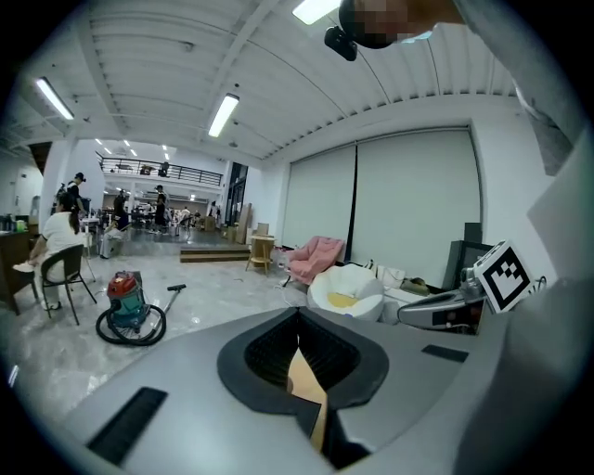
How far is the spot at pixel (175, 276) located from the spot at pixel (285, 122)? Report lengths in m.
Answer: 3.29 metres
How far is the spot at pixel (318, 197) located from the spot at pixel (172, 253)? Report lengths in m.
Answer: 3.59 metres
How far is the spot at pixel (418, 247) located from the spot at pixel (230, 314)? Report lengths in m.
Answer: 2.35 metres
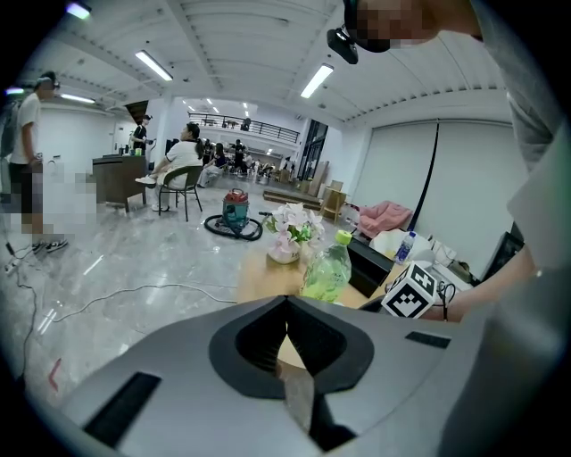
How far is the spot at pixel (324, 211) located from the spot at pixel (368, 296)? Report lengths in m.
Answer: 3.19 metres
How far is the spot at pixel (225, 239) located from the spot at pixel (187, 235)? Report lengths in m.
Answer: 0.40 metres
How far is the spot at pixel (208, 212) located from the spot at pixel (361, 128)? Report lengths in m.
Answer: 4.10 metres
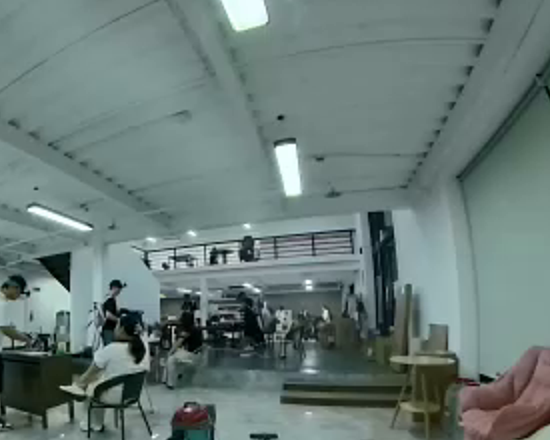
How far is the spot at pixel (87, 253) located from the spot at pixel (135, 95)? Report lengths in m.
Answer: 3.38 metres
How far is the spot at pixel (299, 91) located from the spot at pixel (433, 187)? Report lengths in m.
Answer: 2.25 metres
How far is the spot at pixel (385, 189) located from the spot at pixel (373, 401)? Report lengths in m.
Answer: 2.89 metres
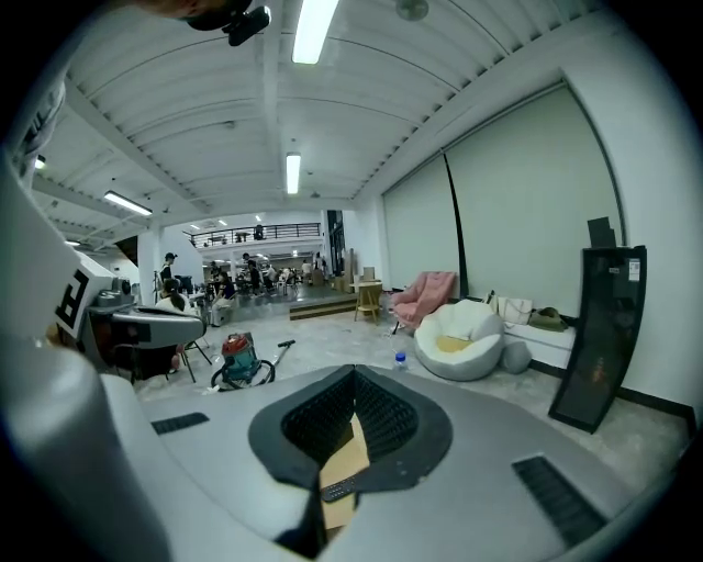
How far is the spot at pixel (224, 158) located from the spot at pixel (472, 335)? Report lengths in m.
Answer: 3.95 metres
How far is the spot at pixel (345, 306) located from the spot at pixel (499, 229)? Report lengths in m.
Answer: 3.29 metres
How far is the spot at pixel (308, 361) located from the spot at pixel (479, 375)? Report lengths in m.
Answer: 1.73 metres
